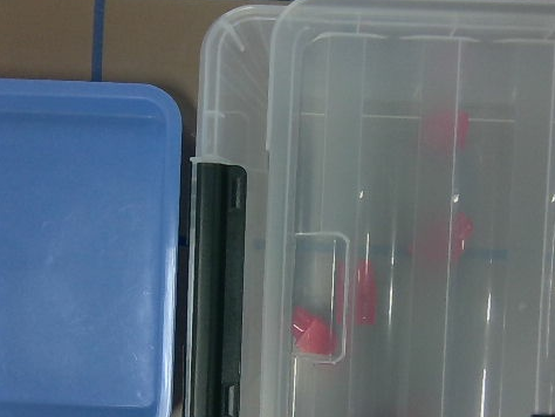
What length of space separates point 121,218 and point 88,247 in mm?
43

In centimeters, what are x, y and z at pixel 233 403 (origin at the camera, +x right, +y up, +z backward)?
(-2.8, -12.6, -35.0)

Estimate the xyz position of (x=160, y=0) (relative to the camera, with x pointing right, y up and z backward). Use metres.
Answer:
(-0.110, 0.197, -0.536)

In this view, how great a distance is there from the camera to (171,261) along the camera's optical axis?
0.506 metres

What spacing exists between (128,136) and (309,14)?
26.2 centimetres

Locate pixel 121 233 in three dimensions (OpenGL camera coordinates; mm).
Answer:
(-150, -25, -535)

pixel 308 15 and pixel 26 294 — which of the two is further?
pixel 26 294

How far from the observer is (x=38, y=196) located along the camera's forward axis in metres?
0.543

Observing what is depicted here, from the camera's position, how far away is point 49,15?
0.545m

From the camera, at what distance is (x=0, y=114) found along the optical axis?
546mm

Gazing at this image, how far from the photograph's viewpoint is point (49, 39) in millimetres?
545

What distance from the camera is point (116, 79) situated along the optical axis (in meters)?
0.538

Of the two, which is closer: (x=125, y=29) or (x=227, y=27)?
(x=227, y=27)

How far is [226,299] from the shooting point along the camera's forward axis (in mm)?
353

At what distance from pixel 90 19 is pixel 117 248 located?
0.221 meters

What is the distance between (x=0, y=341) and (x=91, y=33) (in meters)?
0.311

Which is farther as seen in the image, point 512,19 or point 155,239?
point 155,239

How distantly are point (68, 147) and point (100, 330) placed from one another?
0.180 metres

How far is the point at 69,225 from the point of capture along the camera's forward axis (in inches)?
21.25

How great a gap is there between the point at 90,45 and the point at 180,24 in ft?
0.291

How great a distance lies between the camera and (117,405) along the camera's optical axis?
53.6 cm
